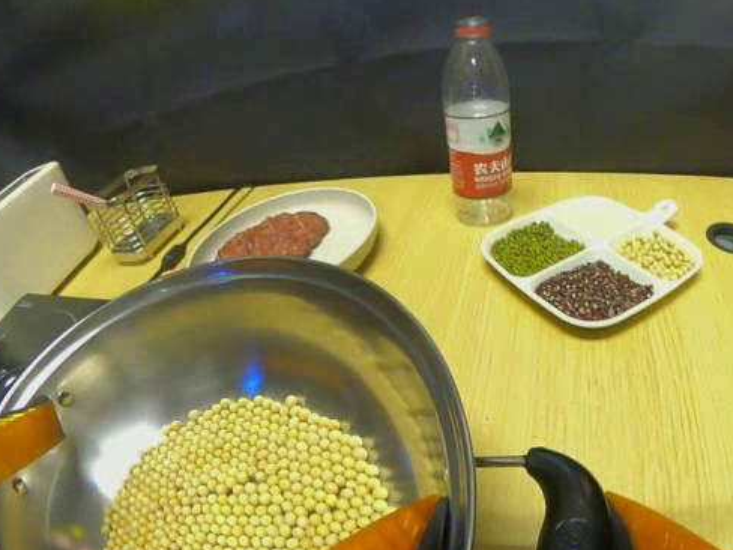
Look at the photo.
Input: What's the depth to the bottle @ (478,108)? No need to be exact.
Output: 16 in, roughly.
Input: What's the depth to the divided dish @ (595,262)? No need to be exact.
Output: 14 in, roughly.
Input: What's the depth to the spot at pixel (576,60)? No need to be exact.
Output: 18 in, roughly.
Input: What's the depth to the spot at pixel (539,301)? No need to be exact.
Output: 13 in, roughly.
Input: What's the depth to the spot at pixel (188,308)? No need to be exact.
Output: 10 in, roughly.
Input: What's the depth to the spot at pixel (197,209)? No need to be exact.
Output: 27 in, roughly.
